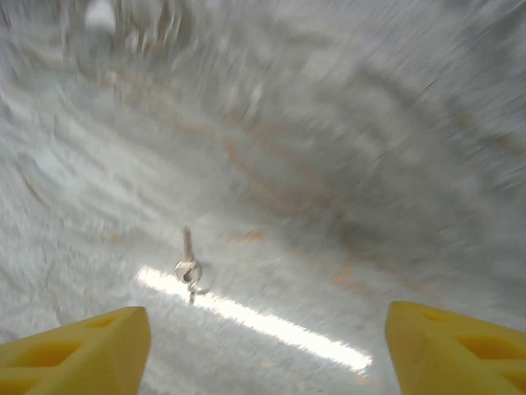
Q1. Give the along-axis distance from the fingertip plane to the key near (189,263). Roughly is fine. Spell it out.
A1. Seven centimetres

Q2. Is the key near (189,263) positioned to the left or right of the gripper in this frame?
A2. Left

